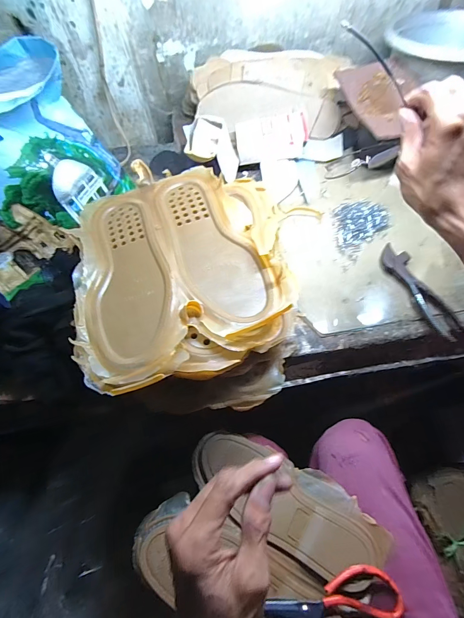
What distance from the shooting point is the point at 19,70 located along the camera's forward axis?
19.99 inches

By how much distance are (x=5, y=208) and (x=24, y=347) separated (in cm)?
18.6

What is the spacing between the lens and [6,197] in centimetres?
43.5

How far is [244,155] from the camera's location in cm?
64.2

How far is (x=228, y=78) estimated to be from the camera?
66.2 centimetres

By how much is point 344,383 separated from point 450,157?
92.6 centimetres

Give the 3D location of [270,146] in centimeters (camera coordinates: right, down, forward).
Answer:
(7.5, -29.9, 63.0)

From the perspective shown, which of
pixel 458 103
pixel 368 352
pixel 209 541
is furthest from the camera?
pixel 368 352

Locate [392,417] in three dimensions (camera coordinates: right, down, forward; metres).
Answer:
(0.540, 0.369, 1.012)

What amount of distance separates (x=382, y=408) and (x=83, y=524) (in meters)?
0.923

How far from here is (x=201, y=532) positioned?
20.9 cm

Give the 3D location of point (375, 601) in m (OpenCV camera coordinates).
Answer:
(0.181, 0.369, 0.355)

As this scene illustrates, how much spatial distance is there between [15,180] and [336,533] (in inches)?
24.57

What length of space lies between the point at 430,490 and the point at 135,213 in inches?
37.06

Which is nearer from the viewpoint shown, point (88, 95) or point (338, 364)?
point (338, 364)

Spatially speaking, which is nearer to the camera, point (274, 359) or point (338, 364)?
point (274, 359)

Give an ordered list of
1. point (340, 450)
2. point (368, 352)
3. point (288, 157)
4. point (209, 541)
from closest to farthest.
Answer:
1. point (209, 541)
2. point (340, 450)
3. point (368, 352)
4. point (288, 157)

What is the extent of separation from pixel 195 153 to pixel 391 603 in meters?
0.709

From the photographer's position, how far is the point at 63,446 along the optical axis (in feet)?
1.891

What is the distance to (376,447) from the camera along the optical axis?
45.9cm

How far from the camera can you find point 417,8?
68.4 cm

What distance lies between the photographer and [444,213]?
1.072 feet

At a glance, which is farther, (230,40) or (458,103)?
(230,40)
